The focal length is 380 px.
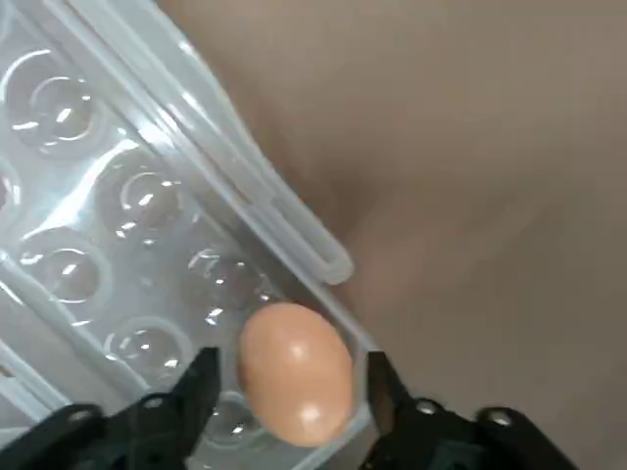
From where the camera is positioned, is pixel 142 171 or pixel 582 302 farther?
pixel 582 302

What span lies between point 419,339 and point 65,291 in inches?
6.16

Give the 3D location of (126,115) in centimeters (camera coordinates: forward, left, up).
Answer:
(14.8, 7.4, 4.9)

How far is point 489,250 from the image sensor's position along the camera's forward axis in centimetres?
17.2

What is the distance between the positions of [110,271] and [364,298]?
4.33 inches

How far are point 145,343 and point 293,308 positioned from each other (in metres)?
0.074

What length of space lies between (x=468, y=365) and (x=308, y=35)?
0.163 m

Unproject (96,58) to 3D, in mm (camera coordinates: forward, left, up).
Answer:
(139, 81, 67)

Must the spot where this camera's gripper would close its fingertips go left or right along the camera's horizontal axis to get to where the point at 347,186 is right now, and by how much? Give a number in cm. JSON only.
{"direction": "right", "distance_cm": 2.2}

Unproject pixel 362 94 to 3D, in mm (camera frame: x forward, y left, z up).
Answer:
(157, -20, 61)

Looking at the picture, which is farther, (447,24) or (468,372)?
(468,372)

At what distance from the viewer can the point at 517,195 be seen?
0.169 m

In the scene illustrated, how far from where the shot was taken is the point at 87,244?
15.7 centimetres

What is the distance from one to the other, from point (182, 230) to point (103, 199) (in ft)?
0.112

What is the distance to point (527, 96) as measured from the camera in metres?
0.162

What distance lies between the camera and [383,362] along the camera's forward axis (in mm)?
130

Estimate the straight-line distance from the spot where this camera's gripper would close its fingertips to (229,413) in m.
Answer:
0.044

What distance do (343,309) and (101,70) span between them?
0.441 ft

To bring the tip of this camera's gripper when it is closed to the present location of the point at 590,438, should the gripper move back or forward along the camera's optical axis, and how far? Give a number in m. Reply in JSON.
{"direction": "forward", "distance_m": 0.034}

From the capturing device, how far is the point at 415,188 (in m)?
0.165

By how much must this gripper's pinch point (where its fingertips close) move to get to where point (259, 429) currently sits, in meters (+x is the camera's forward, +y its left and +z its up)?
(0.017, 0.017, -0.036)

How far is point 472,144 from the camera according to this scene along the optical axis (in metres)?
0.164

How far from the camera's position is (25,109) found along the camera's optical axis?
147 millimetres

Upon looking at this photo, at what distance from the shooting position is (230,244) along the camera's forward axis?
6.32 inches
